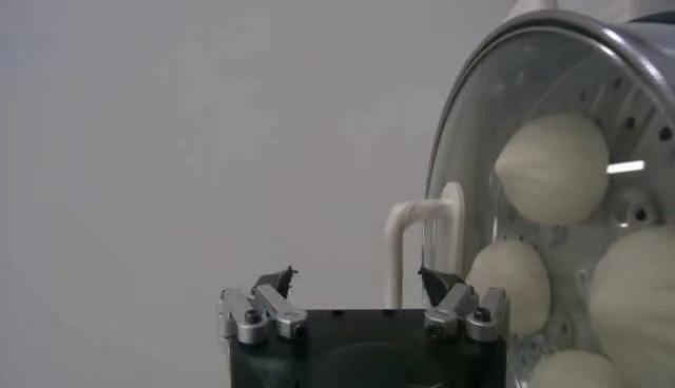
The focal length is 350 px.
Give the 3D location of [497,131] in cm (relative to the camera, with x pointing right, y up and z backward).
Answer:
(12.6, 5.1, -27.6)

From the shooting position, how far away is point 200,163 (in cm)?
54.7

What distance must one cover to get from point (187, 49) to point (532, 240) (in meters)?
0.58

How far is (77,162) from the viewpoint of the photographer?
540mm

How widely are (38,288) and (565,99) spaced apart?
0.69 metres

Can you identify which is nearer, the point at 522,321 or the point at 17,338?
the point at 522,321

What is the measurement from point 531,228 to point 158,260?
497mm

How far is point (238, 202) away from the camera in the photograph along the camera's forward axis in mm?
539

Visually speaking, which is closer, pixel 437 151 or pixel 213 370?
pixel 437 151

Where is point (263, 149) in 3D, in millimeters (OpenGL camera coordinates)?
(-121, 74, -553)

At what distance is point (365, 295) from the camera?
1.721 ft

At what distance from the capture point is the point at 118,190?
535mm

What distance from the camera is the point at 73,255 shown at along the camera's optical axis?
51.7 centimetres

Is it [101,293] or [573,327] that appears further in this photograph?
[101,293]

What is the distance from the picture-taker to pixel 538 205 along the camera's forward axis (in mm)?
229

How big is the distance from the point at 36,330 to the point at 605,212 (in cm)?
69.4

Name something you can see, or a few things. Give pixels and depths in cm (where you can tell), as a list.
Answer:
- cover (464,127): 27.5 cm
- handle (396,253)

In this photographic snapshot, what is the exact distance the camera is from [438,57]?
1.887ft
